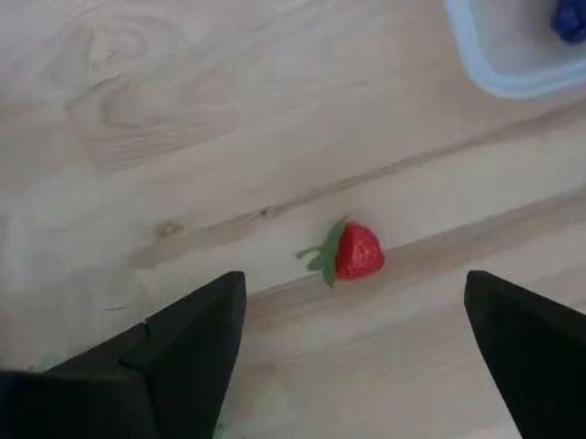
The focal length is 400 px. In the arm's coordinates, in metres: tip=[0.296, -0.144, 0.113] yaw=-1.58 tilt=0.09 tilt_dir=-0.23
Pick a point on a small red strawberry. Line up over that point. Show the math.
Small red strawberry: pixel (348, 260)
Going straight down, the gripper lands at: (337, 201)
Gap right in the picture ≈ 0.005 m
Gap up in the picture ≈ -0.027 m
Picture right, in the arm's axes = (cos(yaw), sin(yaw)) = (cos(-1.58), sin(-1.58)) = (-0.009, -1.000)
Picture up, in the arm's axes = (-sin(yaw), cos(yaw)) = (1.000, -0.009)
Move = gap right * picture right + gap up * picture up = 0.005 * (-0.009, -1.000) + (-0.027) * (1.000, -0.009) = (-0.027, -0.005) m
New position = tip + move = (0.296, -0.144) + (-0.027, -0.005) = (0.269, -0.149) m
Length of the move = sqrt((-0.027)^2 + (-0.005)^2) = 0.027 m
Lined up to begin with (within 0.02 m)? 0.027 >= 0.02, so no
